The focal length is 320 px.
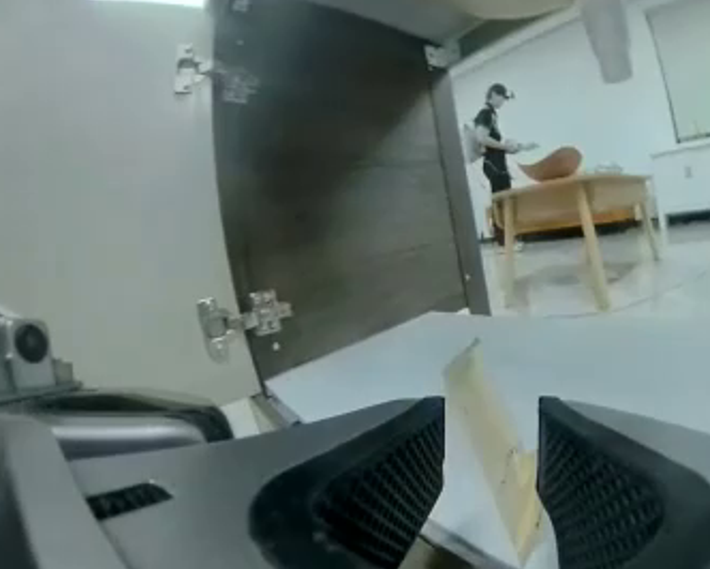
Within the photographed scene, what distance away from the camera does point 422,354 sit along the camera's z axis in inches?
15.22

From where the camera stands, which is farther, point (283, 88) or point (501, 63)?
point (501, 63)

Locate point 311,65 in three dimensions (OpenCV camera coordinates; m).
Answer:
(-0.086, -0.314, 0.436)

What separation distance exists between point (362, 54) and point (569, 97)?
154.36 inches

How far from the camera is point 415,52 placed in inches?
20.68

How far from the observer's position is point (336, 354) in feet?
1.524

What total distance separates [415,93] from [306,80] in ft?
0.691

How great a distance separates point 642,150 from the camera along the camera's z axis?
233.9 cm

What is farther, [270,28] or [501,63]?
[501,63]

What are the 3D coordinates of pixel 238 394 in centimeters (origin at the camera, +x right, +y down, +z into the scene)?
(-13.7, 12.4, 38.7)

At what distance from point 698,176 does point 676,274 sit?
79.04 inches

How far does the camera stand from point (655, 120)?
212.6 centimetres

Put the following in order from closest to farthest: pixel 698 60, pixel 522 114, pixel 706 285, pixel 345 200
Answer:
pixel 345 200 < pixel 706 285 < pixel 698 60 < pixel 522 114

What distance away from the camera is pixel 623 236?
7.022ft

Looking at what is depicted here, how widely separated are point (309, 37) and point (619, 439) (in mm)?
569

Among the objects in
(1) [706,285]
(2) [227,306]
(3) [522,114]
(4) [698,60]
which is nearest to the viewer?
(2) [227,306]

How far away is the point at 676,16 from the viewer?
1518mm

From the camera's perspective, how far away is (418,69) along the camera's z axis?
1.739ft

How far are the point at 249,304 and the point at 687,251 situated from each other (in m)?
2.098

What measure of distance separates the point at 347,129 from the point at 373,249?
0.185m

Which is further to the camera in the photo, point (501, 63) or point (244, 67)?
point (501, 63)

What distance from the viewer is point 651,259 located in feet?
3.979

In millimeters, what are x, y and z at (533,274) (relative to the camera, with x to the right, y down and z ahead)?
(997, -37, 1644)
